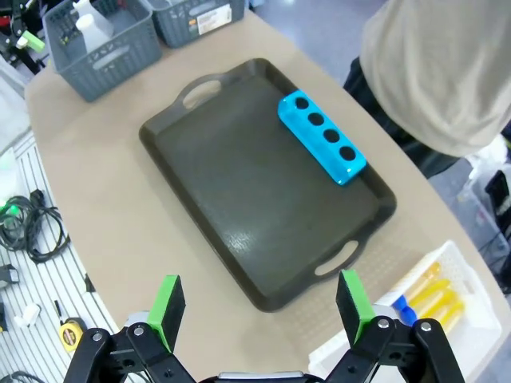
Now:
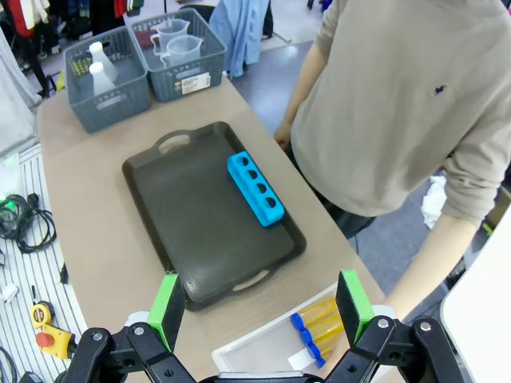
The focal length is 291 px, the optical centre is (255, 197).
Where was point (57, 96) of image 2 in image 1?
[44, 70]
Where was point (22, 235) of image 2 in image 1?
[32, 243]
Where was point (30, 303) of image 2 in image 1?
[57, 323]
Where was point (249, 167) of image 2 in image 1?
[310, 111]
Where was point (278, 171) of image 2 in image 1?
[341, 112]
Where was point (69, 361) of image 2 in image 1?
hidden
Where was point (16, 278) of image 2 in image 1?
[35, 294]
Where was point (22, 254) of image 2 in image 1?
[37, 264]
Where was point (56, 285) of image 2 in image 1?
[82, 295]
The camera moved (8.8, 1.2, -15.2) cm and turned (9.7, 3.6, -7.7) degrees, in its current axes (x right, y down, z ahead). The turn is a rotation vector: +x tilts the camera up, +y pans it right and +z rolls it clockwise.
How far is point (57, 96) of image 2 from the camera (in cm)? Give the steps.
Same point in image 1: (44, 70)
Lens distortion: too large to triangulate
Estimated depth ≈ 75.8 cm
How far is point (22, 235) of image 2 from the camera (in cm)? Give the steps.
Same point in image 1: (32, 243)
Lens distortion: too large to triangulate
Estimated depth ≈ 67.3 cm
